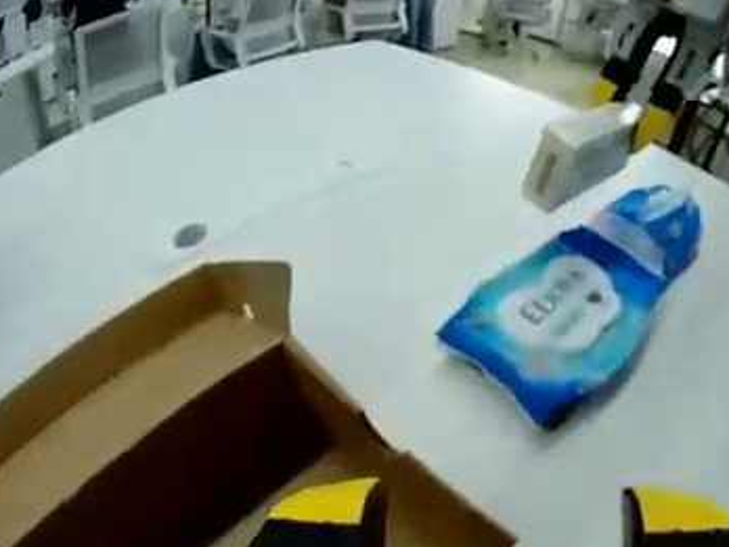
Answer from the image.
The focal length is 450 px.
Point x=570, y=86 is at a depth of 3.165 meters.
The distance separating point x=570, y=86 and the blue wipes pack at x=572, y=309 is roughly 3.595 meters.
Seen from the camera, the blue wipes pack at x=572, y=309 lies at a depth of 0.306 meters.
Weighing point x=279, y=11 against point x=520, y=63 for camera distance, the nearer is point x=279, y=11.
Point x=686, y=70 is at a depth of 0.241 meters.
